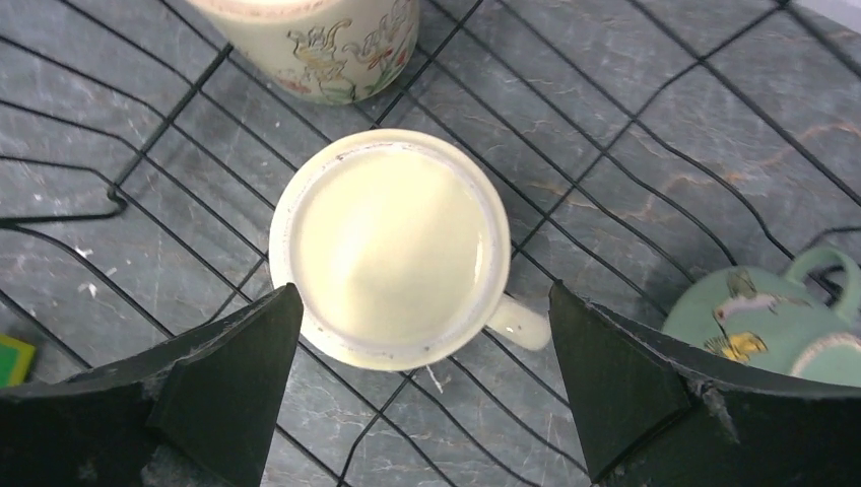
Carrying the teal-green mug @ (748, 315) to the cream ceramic mug @ (390, 238) means a horizontal move to the left in the frame.
The answer for where the teal-green mug @ (748, 315) is vertically in the image relative to the cream ceramic mug @ (390, 238) is down.
